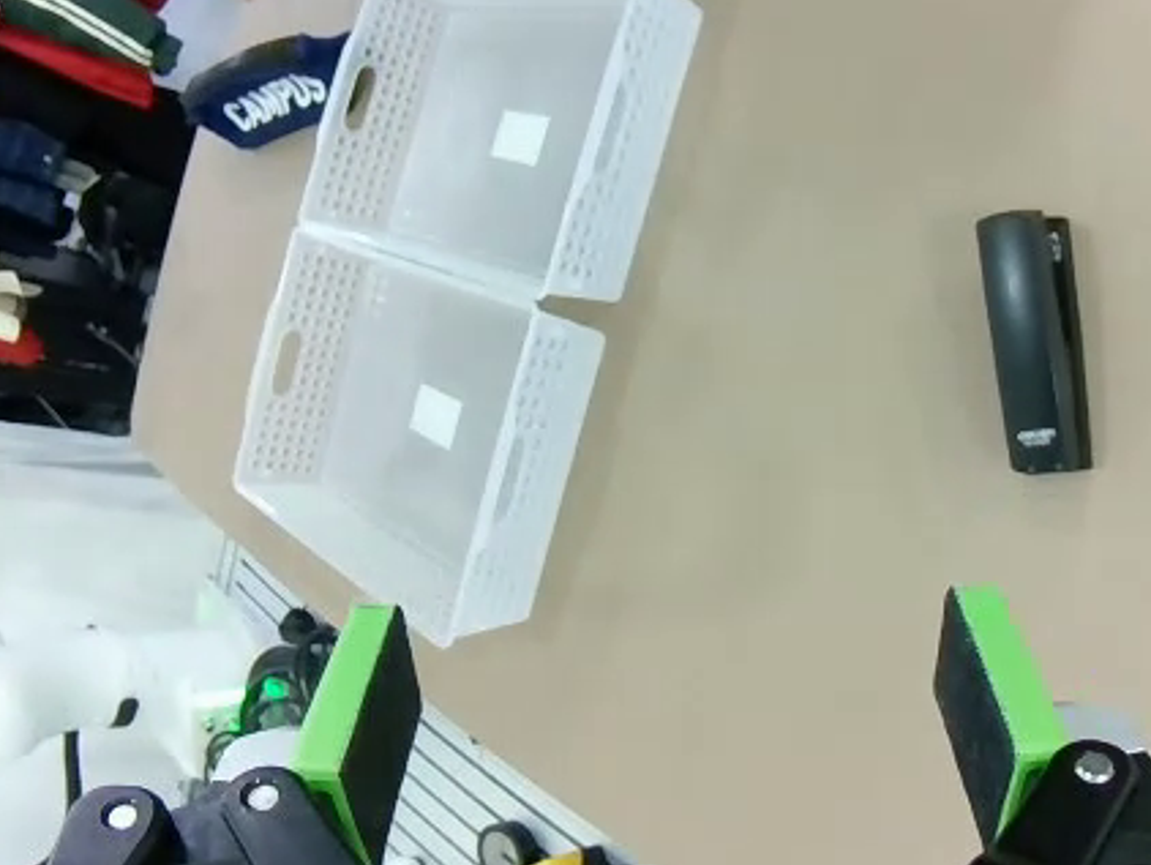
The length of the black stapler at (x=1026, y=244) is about 11.3 centimetres.
